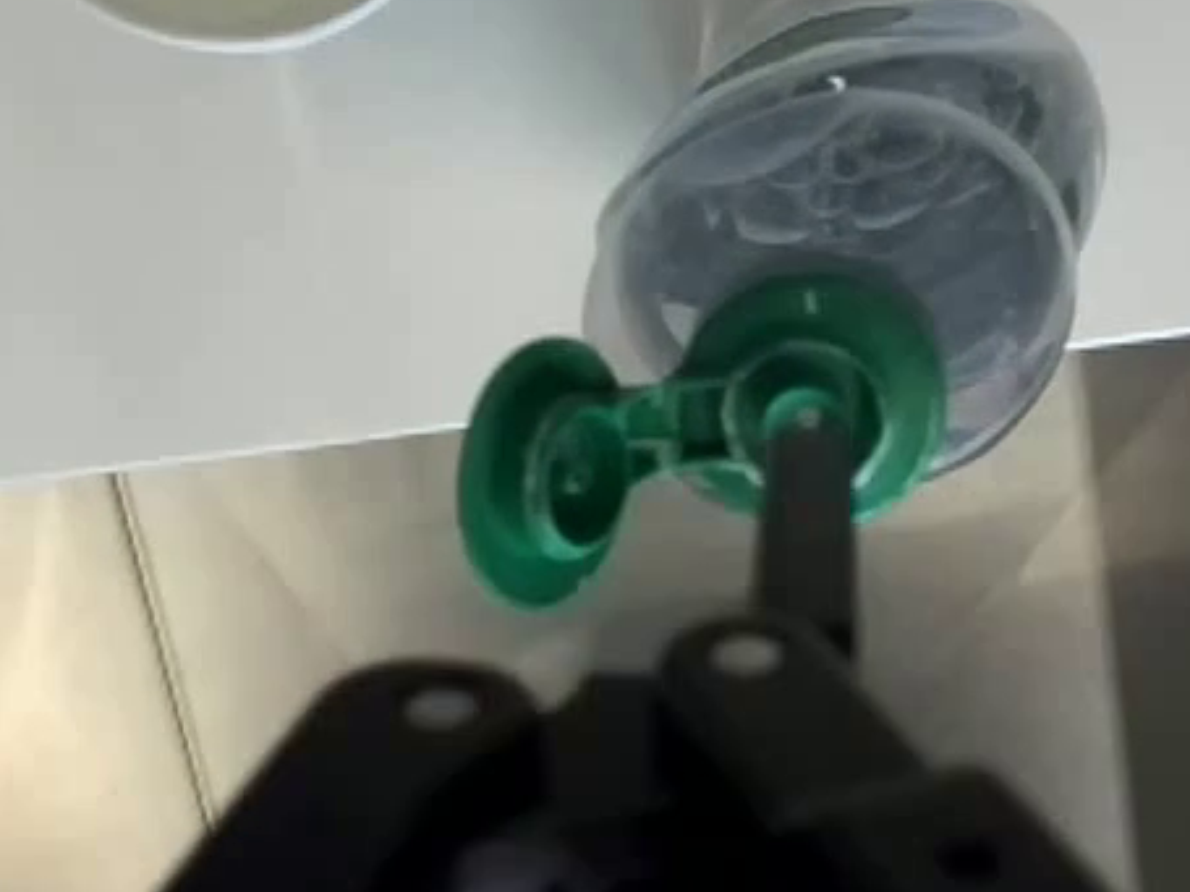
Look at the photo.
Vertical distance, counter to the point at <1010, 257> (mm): 184
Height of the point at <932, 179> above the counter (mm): 183
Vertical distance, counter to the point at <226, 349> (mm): 0
